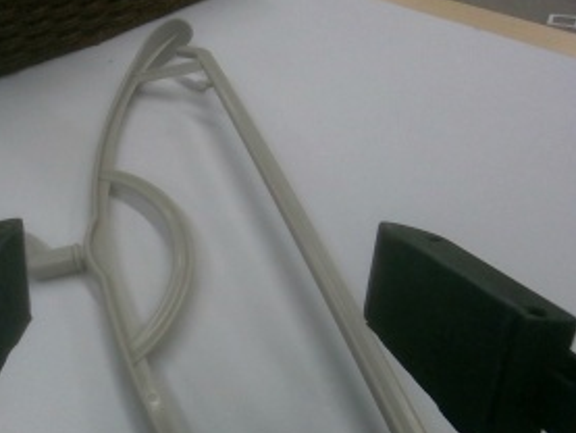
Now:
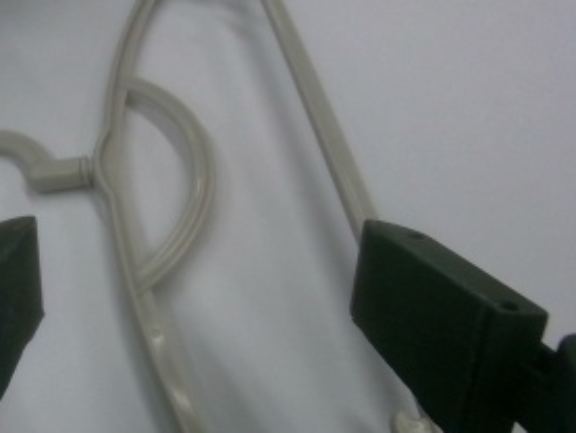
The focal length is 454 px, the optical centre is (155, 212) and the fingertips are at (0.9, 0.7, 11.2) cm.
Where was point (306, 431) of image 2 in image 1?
out of view
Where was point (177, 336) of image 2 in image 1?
[172, 401]
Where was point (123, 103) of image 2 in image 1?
[107, 193]
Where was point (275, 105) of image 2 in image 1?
[241, 183]
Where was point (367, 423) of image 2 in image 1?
out of view
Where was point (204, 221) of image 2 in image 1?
[188, 292]
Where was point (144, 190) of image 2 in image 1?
[132, 269]
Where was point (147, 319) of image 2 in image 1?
[144, 385]
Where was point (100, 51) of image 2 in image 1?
[83, 150]
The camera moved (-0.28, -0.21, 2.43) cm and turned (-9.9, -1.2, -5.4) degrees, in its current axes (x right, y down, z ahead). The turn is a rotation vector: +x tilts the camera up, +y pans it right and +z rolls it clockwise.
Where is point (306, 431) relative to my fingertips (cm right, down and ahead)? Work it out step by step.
Same point in image 1: out of view, so can't triangulate
Depth: about 14.5 cm
Right of the camera = (x - centre x) * depth / focal length = (306 - 155) * 14.5 / 454 = 4.8 cm
Down from the camera = (y - centre y) * depth / focal length = (431 - 212) * 14.5 / 454 = 7.0 cm
Offset = (right, down, depth) - fingertips = (4.8, 7.0, 14.5) - (0.9, 0.7, 11.2) = (3.9, 6.3, 3.3) cm
Would the fingertips close on that exact spot? no
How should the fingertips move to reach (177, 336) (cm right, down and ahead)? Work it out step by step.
Same point in image 1: (172, 401)
Lens distortion: small
With the camera's turn undone = (172, 401) rotated by (9.9, 1.2, 5.4) degrees = (167, 316)
Parallax in y = 316 - 336 = -20 px
Pixels from centre = 316 - 212 = 104 px
Depth = (focal length * move down - pixels from centre * move ahead) / parallax = (454 * (-0.21) - 104 * 2.43) / (-20) = (-95.34 - 252.72) / (-20) = -348.06 / (-20) = 17.4 cm
Right of the camera = (x - centre x) * depth / focal length = (177 - 155) * 17.4 / 454 = 0.8 cm
Down from the camera = (y - centre y) * depth / focal length = (336 - 212) * 17.4 / 454 = 4.8 cm
Offset = (right, down, depth) - fingertips = (0.8, 4.8, 17.4) - (0.9, 0.7, 11.2) = (-0.1, 4.1, 6.2) cm
Would the fingertips close on that exact spot? no
